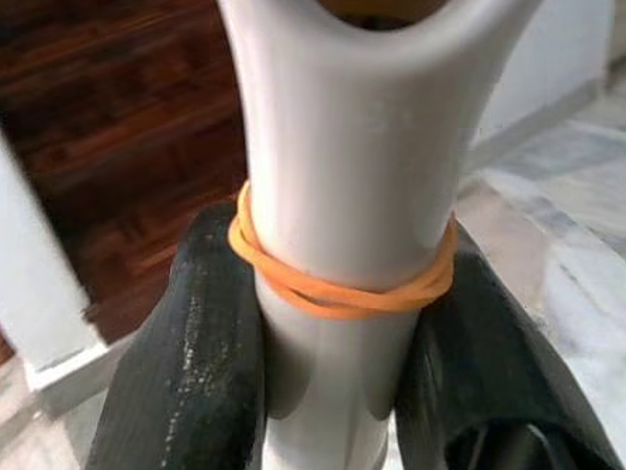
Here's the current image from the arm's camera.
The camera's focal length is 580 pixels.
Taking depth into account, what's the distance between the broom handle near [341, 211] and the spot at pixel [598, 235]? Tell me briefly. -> Around 127.8 cm.
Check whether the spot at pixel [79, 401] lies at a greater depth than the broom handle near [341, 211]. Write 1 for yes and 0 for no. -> 1
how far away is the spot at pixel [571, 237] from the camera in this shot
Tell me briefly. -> 120.8 cm or so.
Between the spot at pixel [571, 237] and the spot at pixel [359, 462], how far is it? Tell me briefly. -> 123.1 cm or so.
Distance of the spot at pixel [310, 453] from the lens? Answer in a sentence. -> The spot at pixel [310, 453] sits about 8.9 cm away.
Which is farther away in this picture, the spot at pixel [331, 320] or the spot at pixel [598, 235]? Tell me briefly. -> the spot at pixel [598, 235]
